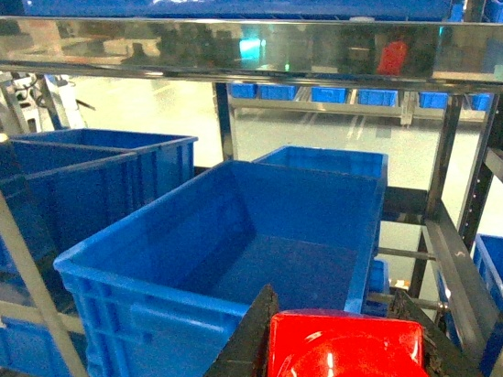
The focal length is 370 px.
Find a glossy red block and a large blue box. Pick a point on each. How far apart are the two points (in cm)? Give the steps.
Glossy red block: at (344, 371), depth ≈ 6.4 cm
Large blue box: at (229, 253), depth ≈ 72.5 cm
Offset in the image plane ≈ 15.0 cm
Depth offset = 72.5 − 6.4 = 66.1 cm
Total distance = √(offset in the image plane² + depth offset²) = √(15.0² + 66.1²) = 67.8 cm
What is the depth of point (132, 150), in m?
0.908
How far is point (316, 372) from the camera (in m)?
0.065
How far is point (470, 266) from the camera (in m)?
0.705
